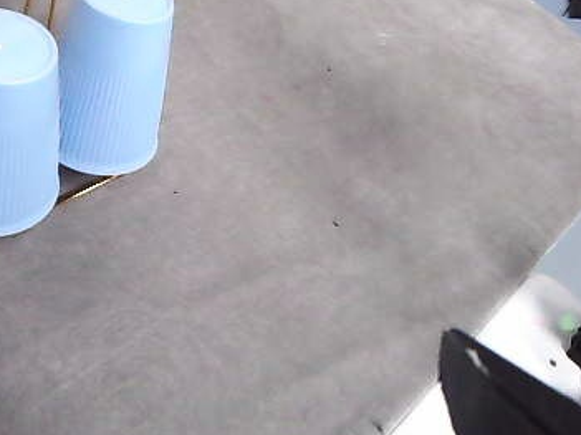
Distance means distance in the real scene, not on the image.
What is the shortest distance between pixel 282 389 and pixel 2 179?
218mm

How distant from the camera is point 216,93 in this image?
24.92 inches

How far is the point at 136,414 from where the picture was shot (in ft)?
1.419

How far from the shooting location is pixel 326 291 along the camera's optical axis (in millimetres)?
547

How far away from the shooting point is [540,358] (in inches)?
23.13

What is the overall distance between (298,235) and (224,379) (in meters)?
0.141

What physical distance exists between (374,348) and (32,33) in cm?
30.9

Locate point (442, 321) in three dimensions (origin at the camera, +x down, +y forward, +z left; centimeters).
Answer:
(7.6, 57.5, -11.1)

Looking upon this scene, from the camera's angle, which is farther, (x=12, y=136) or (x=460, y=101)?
(x=460, y=101)

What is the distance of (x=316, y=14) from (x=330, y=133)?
173 mm

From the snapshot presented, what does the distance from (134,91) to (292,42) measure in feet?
1.018

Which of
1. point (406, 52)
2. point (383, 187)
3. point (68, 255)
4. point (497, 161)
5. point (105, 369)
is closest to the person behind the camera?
point (105, 369)

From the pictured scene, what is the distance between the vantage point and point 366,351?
52.8 cm

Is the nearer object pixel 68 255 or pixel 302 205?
pixel 68 255

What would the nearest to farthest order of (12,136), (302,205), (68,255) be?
(12,136)
(68,255)
(302,205)

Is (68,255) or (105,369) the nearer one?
(105,369)

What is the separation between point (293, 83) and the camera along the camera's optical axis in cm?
68.3

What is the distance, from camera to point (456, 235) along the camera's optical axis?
64.1 centimetres

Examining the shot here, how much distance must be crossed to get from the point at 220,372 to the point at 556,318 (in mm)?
292

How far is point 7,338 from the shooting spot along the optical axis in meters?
0.427

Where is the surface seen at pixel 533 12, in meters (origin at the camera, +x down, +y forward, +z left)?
(-0.253, 0.948, -0.296)

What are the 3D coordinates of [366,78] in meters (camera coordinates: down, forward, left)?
(-0.134, 0.729, -0.073)

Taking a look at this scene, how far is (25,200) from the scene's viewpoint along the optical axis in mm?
408
